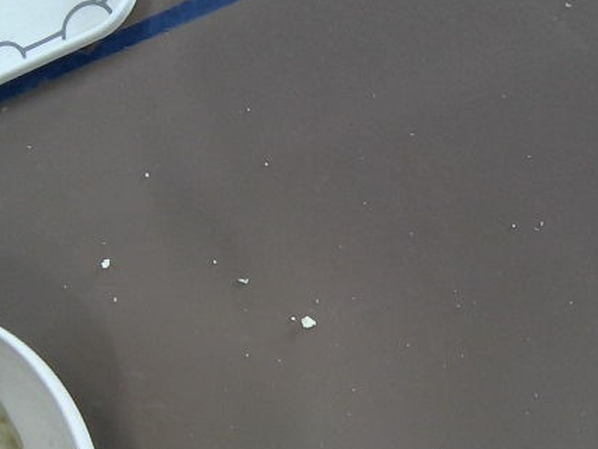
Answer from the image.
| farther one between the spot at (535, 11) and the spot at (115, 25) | The spot at (115, 25). |
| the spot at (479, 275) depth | 0.28 m. |
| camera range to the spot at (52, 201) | 0.36 m. |
